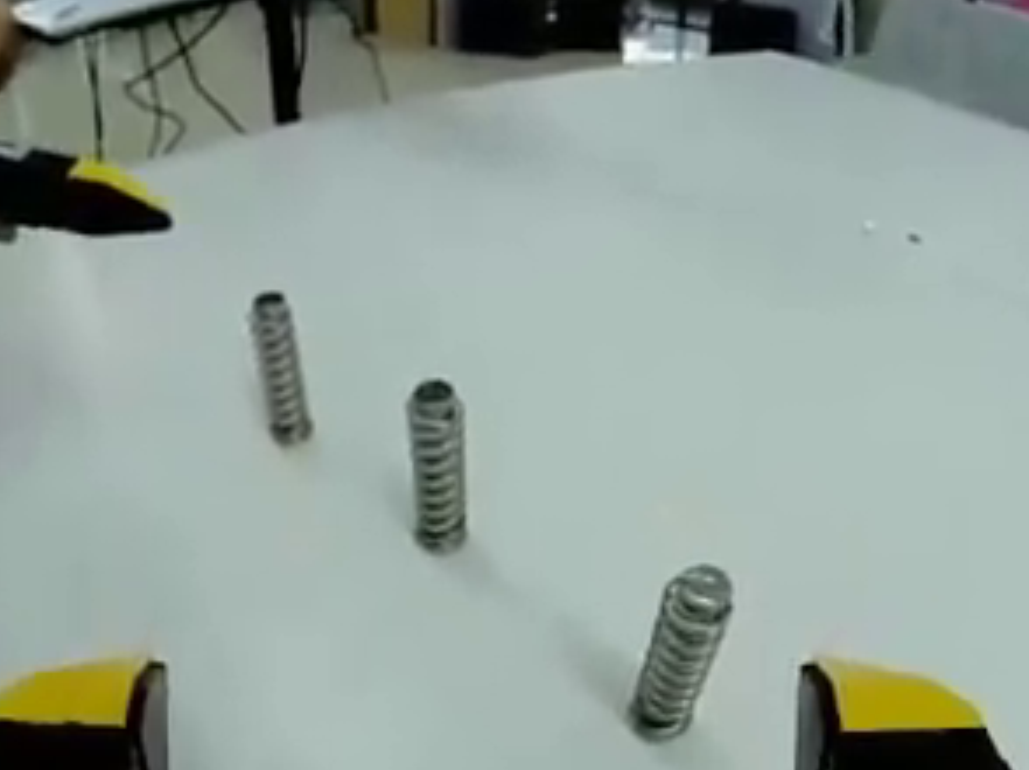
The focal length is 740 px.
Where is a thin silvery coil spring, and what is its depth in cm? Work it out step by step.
Pixel: (267, 320)
Opposite edges: (266, 297), (292, 441)
Span in the image = sqrt((292 - 266)^2 + (441 - 297)^2) = 146 px
Physical span: about 5.6 cm
Distance = focal length * physical span / span in the image = 740 * 5.6 / 146 = 28.4 cm
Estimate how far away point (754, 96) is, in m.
0.786
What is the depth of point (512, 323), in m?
0.348
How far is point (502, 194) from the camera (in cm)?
50.0
